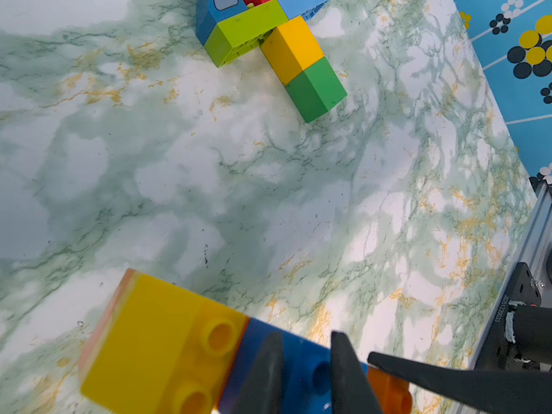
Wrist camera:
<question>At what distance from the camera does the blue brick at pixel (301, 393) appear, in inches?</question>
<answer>3.8 in</answer>
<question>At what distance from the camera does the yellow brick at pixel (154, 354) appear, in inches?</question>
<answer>3.7 in</answer>
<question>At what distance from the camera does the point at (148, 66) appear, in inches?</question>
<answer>8.5 in</answer>
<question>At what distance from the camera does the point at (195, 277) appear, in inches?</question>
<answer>8.6 in</answer>
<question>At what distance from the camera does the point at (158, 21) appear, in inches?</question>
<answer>8.8 in</answer>
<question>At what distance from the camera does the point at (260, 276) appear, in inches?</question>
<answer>9.6 in</answer>
